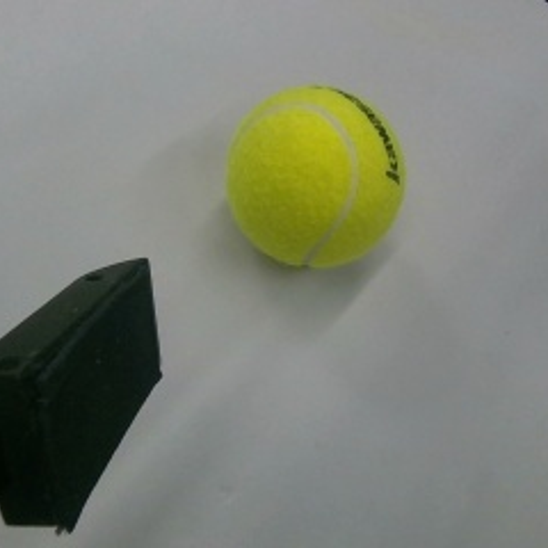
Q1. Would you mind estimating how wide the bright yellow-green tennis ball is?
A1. ~6 centimetres

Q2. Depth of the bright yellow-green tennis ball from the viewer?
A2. ~16 centimetres

